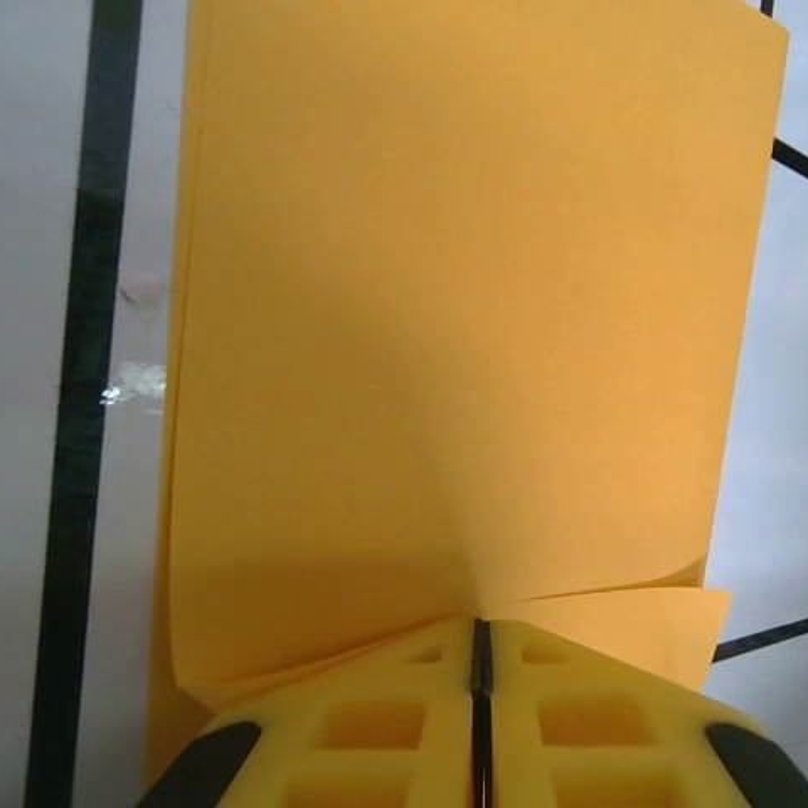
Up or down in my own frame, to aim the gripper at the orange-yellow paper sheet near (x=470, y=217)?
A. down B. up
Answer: B
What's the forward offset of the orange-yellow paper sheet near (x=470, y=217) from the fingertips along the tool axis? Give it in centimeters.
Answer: 1.8 centimeters
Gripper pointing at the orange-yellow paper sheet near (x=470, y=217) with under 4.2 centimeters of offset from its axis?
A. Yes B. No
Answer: B
